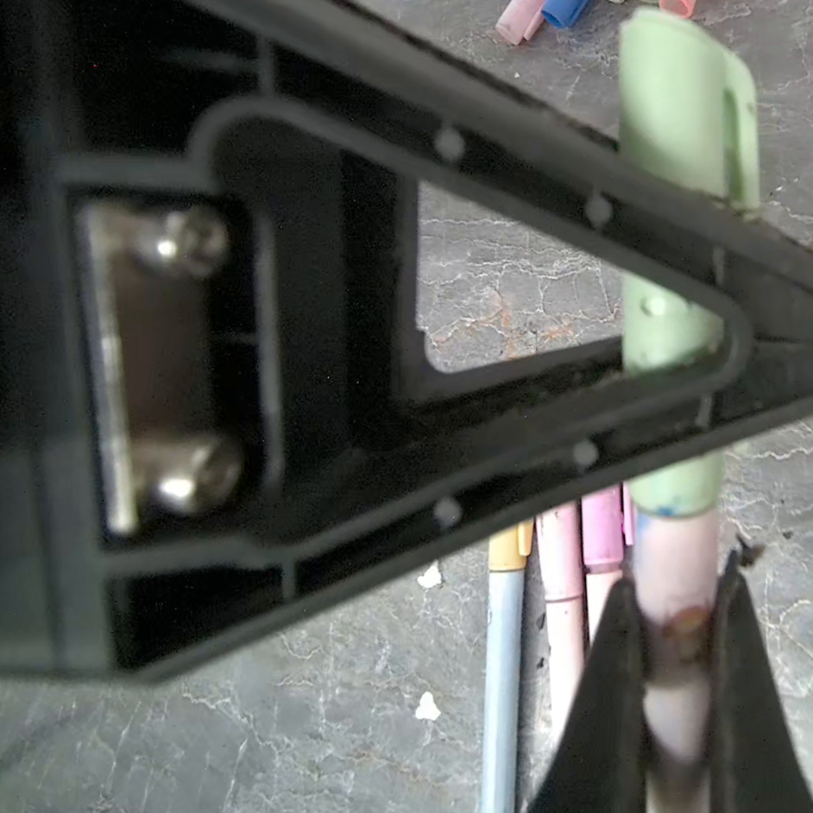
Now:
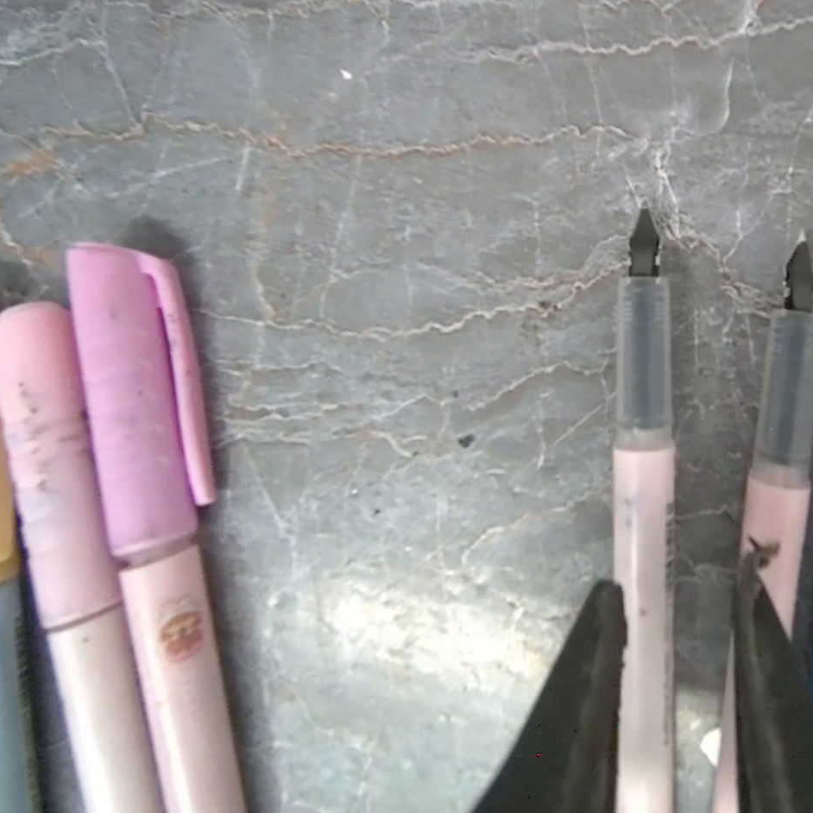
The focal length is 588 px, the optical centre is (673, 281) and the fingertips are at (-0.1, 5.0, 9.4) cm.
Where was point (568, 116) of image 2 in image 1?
out of view
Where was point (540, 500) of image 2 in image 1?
out of view
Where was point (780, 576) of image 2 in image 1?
out of view
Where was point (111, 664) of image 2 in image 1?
[577, 629]
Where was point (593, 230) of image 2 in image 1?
out of view
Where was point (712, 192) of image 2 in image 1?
out of view
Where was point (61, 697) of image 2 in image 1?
[549, 643]
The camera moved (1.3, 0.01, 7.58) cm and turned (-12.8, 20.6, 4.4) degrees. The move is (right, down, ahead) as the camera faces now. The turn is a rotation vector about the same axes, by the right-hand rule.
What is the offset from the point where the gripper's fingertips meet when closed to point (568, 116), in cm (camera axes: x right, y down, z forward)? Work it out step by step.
In image 1: out of view, so can't triangulate
Depth by eye ≈ 12.4 cm
Right of the camera ≈ -2.2 cm
Down from the camera ≈ -3.3 cm
Offset = (right, down, depth) - fingertips = (-2.2, -3.3, 12.4) - (-0.1, 5.0, 9.4) = (-2.1, -8.3, 3.0) cm
Is that point where the fingertips would close? no
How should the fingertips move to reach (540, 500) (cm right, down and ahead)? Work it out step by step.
In image 1: out of view, so can't triangulate
Depth by eye ≈ 11.9 cm
Right of the camera ≈ -2.7 cm
Down from the camera ≈ 4.2 cm
Offset = (right, down, depth) - fingertips = (-2.7, 4.2, 11.9) - (-0.1, 5.0, 9.4) = (-2.6, -0.8, 2.5) cm
Is that point where the fingertips would close? no
